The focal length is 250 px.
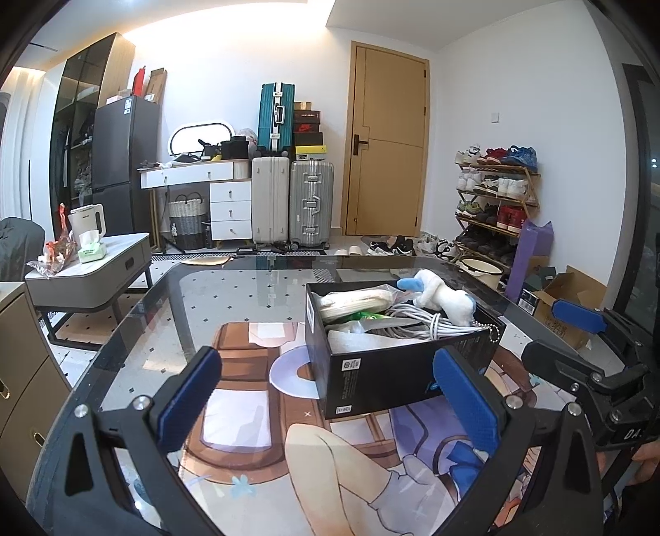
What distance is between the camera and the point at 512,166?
1.159 meters

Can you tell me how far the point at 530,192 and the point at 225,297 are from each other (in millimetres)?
1724

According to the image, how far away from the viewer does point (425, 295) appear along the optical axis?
0.833ft

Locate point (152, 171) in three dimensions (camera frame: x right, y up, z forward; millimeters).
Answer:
(-1430, 837, 1571)

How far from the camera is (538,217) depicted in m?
1.218

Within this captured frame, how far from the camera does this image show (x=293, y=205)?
1937 mm

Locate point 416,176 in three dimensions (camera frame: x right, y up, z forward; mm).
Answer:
(956, 1059, 2495)

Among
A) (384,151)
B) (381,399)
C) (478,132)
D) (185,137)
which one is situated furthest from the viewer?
(384,151)

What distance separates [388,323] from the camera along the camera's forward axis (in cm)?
21.3

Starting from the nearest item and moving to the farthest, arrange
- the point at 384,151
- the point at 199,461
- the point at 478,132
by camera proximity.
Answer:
1. the point at 199,461
2. the point at 478,132
3. the point at 384,151

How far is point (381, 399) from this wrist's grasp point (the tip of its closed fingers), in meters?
0.101

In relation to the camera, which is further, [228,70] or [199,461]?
[228,70]

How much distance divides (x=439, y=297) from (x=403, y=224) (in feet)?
8.526

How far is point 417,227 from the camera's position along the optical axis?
272.2 centimetres

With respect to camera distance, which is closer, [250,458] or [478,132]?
[250,458]

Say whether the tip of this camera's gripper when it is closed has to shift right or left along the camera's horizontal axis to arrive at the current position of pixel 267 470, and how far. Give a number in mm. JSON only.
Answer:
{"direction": "left", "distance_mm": 43}

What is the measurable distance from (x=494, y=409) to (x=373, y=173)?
2.616m

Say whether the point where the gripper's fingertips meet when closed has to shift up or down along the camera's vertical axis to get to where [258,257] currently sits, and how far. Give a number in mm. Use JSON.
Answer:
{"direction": "up", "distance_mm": 74}

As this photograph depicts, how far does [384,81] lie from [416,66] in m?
0.491

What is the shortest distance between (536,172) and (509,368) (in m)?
1.589

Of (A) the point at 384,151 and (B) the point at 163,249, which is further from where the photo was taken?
(A) the point at 384,151

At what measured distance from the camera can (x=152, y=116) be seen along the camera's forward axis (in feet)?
5.230

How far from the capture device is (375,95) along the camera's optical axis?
6.786ft

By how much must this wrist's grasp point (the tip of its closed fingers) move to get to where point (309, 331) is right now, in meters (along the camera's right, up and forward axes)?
(-0.018, -0.023, 0.118)

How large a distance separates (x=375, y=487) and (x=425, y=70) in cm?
322.3

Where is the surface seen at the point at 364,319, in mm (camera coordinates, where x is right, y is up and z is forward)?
(31, -39, 218)

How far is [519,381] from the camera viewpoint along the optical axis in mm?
216
